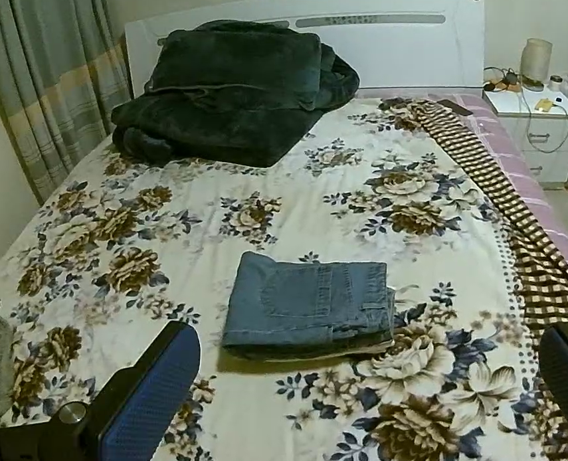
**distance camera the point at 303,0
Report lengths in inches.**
61.7 in from the camera.

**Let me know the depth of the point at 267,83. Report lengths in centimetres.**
The camera is 140.7 cm from the point at 267,83.

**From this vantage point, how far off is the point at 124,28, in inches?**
About 68.8 in.

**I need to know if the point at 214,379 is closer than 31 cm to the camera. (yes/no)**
No

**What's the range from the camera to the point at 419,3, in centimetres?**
149.0 cm or so.

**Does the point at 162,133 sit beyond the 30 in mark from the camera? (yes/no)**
Yes

